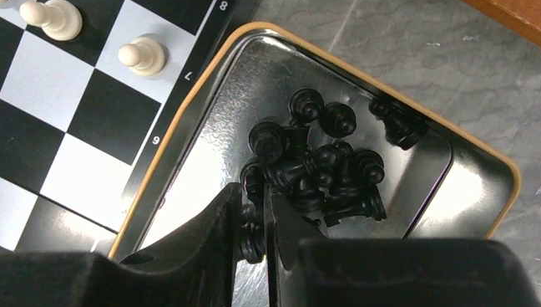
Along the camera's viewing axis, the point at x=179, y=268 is 6.3 centimeters out.
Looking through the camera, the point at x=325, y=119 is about 16.5 centimeters away.
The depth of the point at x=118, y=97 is 15.3 centimeters.
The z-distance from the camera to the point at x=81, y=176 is 16.0 centimeters.
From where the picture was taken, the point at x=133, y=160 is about 15.9 centimeters away.
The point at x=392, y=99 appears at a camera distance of 16.0 centimeters.
